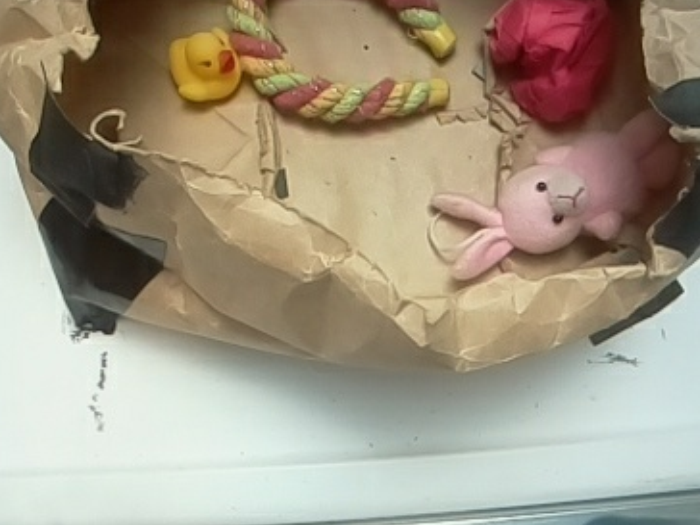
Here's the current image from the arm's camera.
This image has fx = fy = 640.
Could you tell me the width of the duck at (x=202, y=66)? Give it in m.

0.032 metres

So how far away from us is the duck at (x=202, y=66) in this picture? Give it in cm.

27.5 centimetres

